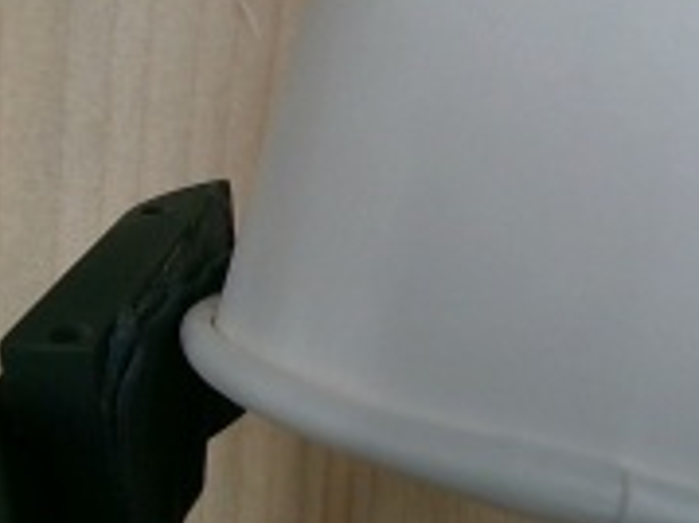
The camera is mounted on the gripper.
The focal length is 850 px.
point [201, 517] camera depth (cm) ... 15.0
distant one of point [25, 99], point [419, 302] ... point [25, 99]
3D distance between point [497, 142] and point [87, 489] (cm) ... 4.3
